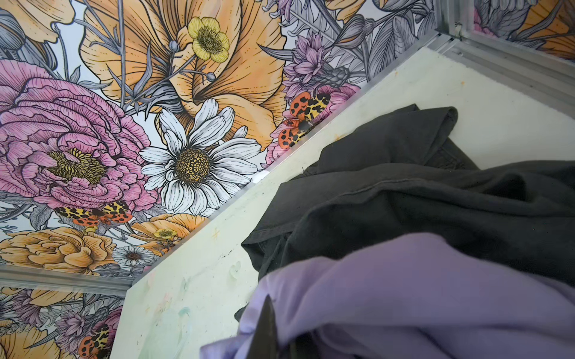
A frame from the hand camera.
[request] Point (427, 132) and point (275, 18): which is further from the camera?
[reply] point (275, 18)
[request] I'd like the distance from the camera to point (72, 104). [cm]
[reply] About 34.6 cm from the camera.
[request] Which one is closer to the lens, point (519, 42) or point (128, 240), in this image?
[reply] Should be point (519, 42).
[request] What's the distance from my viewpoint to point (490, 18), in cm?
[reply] About 32.7 cm from the camera.
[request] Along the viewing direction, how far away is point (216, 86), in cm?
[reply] Depth: 37.3 cm.
